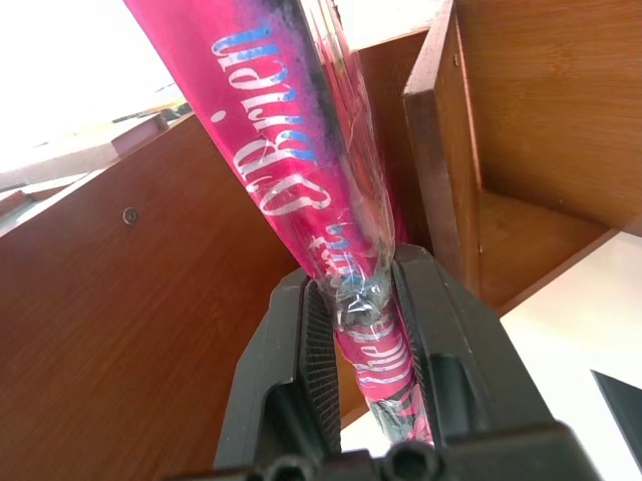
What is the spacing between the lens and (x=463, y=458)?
45 millimetres

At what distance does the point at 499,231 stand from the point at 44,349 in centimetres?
30.7

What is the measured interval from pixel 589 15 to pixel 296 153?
0.279 m

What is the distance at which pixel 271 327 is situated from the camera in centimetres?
7.6

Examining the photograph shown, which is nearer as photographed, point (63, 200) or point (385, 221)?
point (385, 221)

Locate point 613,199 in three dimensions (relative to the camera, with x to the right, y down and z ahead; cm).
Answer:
(20.4, -3.0, 27.3)

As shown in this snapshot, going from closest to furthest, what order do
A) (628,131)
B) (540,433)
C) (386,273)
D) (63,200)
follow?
1. (540,433)
2. (386,273)
3. (63,200)
4. (628,131)

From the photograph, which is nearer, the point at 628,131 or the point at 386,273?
the point at 386,273

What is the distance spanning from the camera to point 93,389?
6.81 inches

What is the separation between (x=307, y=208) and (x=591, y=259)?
0.921 feet

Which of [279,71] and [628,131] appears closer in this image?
[279,71]

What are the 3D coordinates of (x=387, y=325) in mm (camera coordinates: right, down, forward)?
(15, 19, 88)

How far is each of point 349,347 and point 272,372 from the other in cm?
3.3

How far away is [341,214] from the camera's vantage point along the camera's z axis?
0.070 metres

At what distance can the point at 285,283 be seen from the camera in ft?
0.304

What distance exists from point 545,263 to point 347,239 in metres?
0.255

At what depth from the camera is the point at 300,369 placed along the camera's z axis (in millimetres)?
66

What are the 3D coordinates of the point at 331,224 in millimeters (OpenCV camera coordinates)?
(2, -3, 71)

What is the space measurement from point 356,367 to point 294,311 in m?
0.034

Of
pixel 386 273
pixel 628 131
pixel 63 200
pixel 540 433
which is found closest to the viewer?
pixel 540 433

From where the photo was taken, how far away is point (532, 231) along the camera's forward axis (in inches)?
12.12

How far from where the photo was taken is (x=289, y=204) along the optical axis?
6.8 centimetres

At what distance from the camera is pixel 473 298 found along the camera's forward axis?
7.2 centimetres
